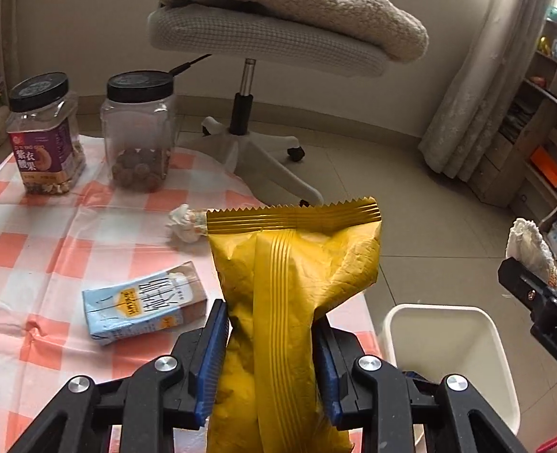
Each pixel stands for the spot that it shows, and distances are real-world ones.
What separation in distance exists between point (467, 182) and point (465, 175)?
5.49 inches

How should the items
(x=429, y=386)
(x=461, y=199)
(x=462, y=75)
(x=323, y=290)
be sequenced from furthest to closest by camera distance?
1. (x=461, y=199)
2. (x=462, y=75)
3. (x=323, y=290)
4. (x=429, y=386)

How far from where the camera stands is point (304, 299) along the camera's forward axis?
93 millimetres

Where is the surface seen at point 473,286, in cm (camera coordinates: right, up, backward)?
(65.3, -19.3, -81.5)

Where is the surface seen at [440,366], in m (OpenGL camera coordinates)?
(0.296, -0.248, -0.430)

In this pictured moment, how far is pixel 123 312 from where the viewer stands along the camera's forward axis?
233 mm

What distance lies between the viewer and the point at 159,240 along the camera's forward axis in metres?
0.339

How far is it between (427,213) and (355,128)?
21.74 inches

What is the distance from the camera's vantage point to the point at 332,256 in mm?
105

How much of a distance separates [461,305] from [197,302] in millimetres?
811

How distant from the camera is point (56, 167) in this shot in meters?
0.320

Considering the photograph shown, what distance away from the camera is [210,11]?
356 millimetres

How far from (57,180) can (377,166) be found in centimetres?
116.0

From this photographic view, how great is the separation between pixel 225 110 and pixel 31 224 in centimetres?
103.2

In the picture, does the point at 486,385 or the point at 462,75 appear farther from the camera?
the point at 462,75

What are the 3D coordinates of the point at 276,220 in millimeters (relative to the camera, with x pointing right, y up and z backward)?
(-1, 3, -116)

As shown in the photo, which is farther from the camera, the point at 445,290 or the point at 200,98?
the point at 200,98

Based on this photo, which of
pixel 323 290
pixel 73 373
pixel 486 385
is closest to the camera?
pixel 323 290

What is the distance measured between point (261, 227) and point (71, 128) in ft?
1.260

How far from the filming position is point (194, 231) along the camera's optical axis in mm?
336

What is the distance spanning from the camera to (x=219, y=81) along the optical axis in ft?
3.666

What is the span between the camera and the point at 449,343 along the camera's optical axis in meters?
0.399

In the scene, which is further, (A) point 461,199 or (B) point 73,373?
(A) point 461,199
